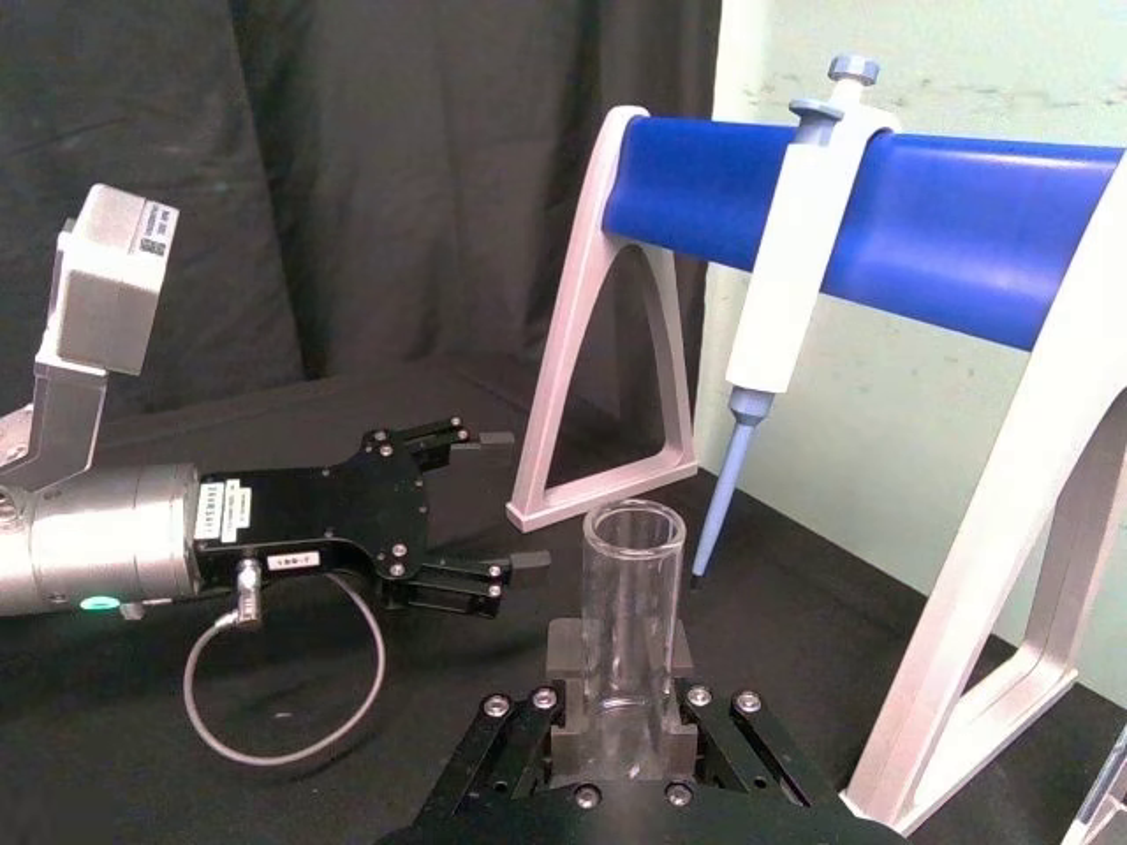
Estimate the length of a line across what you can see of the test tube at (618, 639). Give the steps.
True size ≈ 1.8 cm
Edge pixels: (582, 638), (672, 642)
Apparent size = √((672 − 582)² + (642 − 638)²) = 90 px
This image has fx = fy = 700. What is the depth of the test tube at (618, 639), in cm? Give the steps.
Depth = focal length × true size ÷ apparent size = 700 × 1.8 ÷ 90 = 14.0 cm
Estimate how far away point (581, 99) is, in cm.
73.1
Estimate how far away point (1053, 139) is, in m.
0.56
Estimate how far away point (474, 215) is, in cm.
74.0
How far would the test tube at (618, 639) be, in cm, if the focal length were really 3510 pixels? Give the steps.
Depth = focal length × true size ÷ apparent size = 3510 × 1.8 ÷ 90 = 70.2 cm
